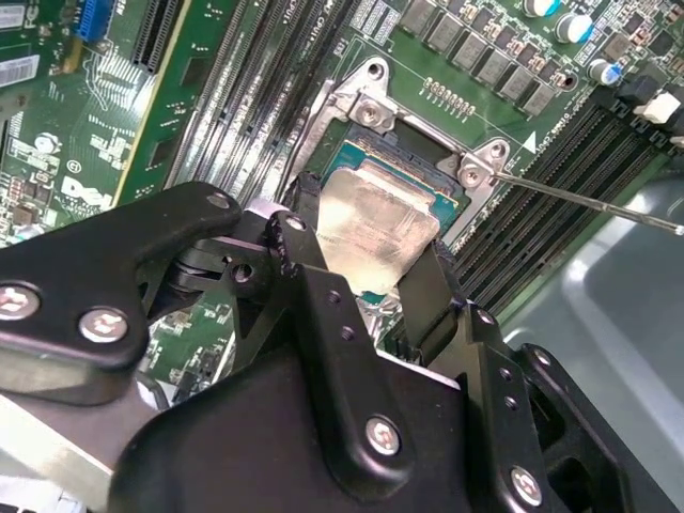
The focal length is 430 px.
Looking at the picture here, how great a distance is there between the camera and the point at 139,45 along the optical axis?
0.433ft

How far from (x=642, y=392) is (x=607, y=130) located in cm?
9.3

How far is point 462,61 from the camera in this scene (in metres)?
0.141

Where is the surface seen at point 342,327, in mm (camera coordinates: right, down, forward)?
(0, 14, 79)

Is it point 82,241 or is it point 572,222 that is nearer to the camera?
point 82,241

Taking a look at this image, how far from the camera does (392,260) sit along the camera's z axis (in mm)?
152

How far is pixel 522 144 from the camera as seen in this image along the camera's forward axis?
0.161 meters

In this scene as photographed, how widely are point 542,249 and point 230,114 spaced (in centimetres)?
14.0

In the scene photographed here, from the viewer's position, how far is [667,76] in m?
0.145

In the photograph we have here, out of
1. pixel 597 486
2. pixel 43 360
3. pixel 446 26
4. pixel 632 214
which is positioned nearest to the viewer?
pixel 43 360

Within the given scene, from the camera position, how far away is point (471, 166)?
0.159 m

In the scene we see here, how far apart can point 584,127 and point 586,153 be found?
0.011m

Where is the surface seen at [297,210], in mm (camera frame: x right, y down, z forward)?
(-13, -13, 127)

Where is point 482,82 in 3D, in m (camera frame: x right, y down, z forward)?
(0.050, -0.060, 0.147)

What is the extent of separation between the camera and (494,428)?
0.076 metres

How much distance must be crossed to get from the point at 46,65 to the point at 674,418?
0.217 metres

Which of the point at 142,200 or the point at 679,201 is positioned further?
the point at 679,201

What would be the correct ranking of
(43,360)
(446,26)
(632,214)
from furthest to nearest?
(446,26) → (632,214) → (43,360)

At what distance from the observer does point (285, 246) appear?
0.331 feet

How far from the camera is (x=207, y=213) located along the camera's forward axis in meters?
0.097

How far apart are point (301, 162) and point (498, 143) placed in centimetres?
7.5

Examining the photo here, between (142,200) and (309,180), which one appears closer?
(142,200)
